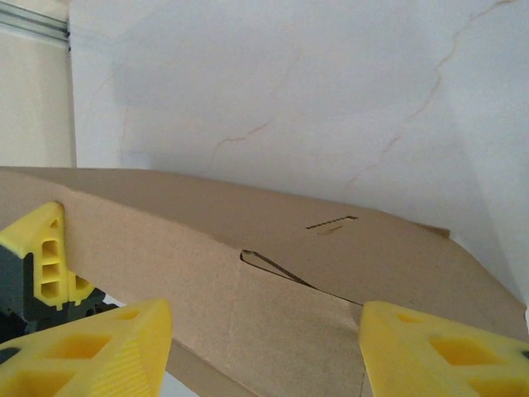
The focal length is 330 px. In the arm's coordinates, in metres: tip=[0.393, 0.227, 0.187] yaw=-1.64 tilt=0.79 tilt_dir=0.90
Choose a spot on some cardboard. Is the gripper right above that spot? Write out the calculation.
Cardboard: at (267, 275)
Spot straight below the gripper: (299, 298)
Error right in the image ≈ -0.013 m
Error up in the image ≈ 0.005 m
Image right, in the arm's axes = (cos(yaw), sin(yaw)) = (cos(-1.64), sin(-1.64)) = (-0.069, -0.998)
Image up, in the arm's axes = (-sin(yaw), cos(yaw)) = (0.998, -0.069)
Move = error right × image right + error up × image up = -0.013 × (-0.069, -0.998) + 0.005 × (0.998, -0.069) = (0.006, 0.013) m
New position = tip + move = (0.393, 0.227) + (0.006, 0.013) = (0.399, 0.240) m
Distance to move = √(0.006² + 0.013²) = 0.014 m
Lined up (within 0.02 m)? 0.014 < 0.02, so yes
